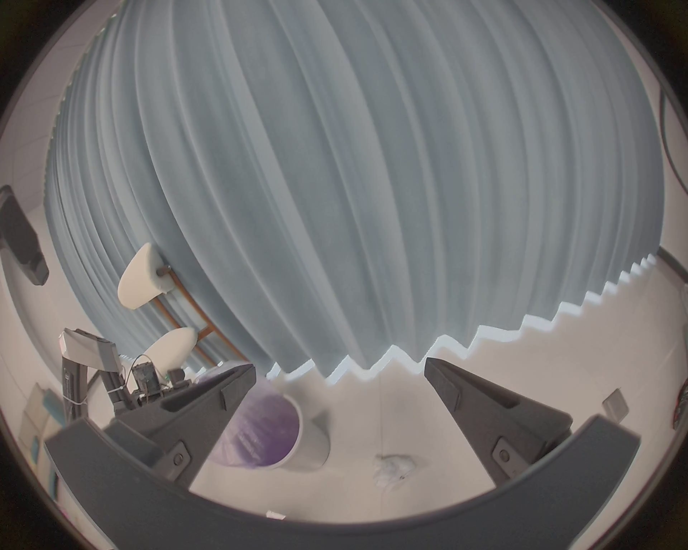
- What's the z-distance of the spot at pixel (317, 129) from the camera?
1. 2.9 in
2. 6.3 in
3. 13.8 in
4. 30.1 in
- 3
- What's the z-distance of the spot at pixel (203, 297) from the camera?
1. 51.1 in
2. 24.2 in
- 2
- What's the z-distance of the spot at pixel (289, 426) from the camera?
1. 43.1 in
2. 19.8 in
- 2
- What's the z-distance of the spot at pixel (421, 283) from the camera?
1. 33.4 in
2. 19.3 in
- 2
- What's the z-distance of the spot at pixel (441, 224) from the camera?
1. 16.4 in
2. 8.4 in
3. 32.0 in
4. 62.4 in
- 1
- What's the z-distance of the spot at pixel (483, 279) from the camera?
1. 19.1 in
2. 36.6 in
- 1
